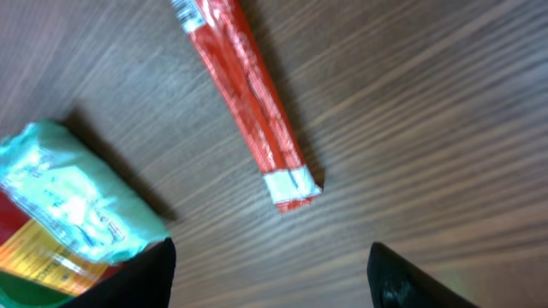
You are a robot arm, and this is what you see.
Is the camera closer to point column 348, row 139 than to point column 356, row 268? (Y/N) Y
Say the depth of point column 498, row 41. Point column 498, row 41 sits about 11.1 centimeters away.
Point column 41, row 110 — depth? Looks like 18.6 centimeters.
